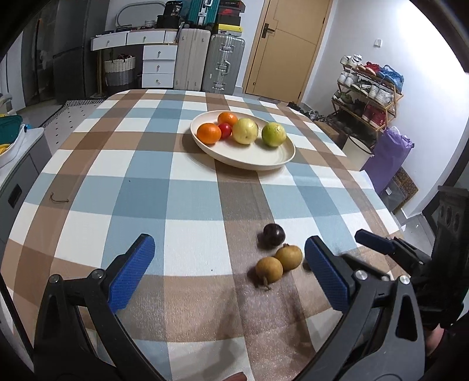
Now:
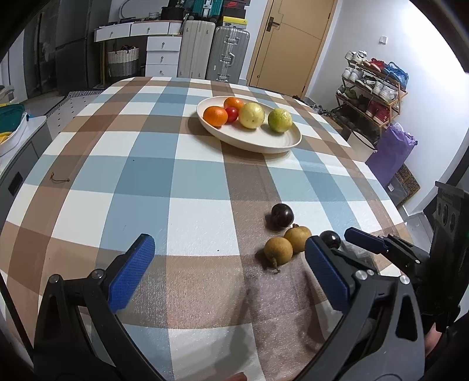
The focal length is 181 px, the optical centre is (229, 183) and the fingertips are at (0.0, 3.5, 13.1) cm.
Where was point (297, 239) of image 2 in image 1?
[287, 259]
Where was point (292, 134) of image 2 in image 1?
[286, 149]
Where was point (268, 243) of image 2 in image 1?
[259, 263]
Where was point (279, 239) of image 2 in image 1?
[270, 258]
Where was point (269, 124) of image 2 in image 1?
[263, 138]
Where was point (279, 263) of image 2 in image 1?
[270, 281]
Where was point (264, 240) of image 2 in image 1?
[256, 259]
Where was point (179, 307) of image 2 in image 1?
[176, 323]
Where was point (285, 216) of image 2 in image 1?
[276, 236]
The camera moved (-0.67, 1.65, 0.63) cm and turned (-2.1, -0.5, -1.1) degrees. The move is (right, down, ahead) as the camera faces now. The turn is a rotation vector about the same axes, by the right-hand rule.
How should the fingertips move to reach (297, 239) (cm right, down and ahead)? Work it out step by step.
Match in image 1: (287, 259)
Lens distortion: too large to triangulate
Estimated depth ≈ 15.6 cm
Right of the camera ≈ 6.4 cm
Down from the camera ≈ 5.3 cm
From the fingertips = (right, down, depth) - fingertips = (6.4, 5.3, 15.6) - (0.0, 3.5, 13.1) = (6.4, 1.8, 2.5) cm
Between the fingers? no
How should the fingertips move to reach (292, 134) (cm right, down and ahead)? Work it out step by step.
Match in image 1: (286, 149)
Lens distortion: small
Without the rotation = (286, 149) rotated by (2.1, 0.5, 1.1) degrees = (289, 143)
Parallax in y = 143 - 134 = 9 px, too small to triangulate
Estimated depth ≈ 33.0 cm
Right of the camera ≈ 12.3 cm
Down from the camera ≈ -9.5 cm
From the fingertips = (right, down, depth) - fingertips = (12.3, -9.5, 33.0) - (0.0, 3.5, 13.1) = (12.3, -13.0, 19.9) cm
Between the fingers? no
